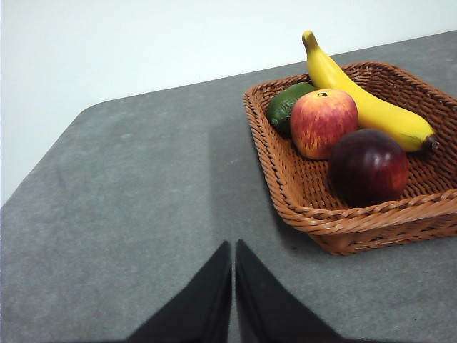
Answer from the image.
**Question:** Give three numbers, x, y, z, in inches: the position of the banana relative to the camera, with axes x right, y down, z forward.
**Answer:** (6.6, -1.5, 12.0)

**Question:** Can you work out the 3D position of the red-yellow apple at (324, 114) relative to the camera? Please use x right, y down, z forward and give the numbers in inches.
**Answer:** (3.5, -2.2, 12.4)

